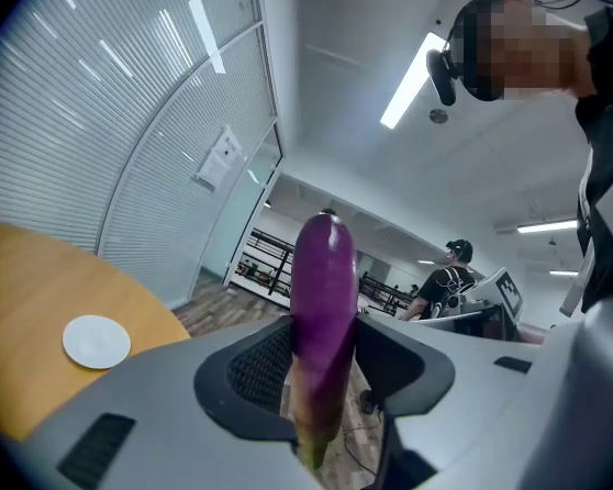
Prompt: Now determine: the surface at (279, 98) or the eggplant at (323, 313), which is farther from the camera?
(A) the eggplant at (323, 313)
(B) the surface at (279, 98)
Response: (B) the surface at (279, 98)

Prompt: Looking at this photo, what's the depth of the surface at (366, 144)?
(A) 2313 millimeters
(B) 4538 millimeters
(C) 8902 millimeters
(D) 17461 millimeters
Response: (A) 2313 millimeters

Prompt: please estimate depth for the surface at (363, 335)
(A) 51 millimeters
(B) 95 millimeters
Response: (B) 95 millimeters

